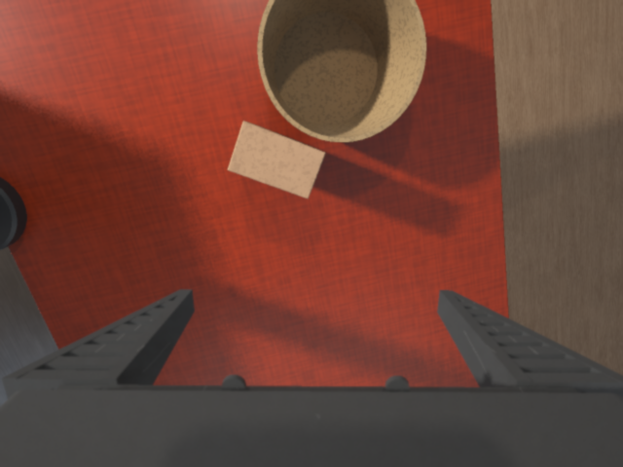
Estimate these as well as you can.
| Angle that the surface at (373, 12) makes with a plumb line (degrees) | 9 |
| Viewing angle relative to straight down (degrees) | 18 |
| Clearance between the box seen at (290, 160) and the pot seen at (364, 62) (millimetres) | 9 |
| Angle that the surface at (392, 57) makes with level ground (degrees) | 81 |
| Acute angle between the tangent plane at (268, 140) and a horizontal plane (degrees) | 0 |
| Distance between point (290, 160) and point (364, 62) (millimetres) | 170 |
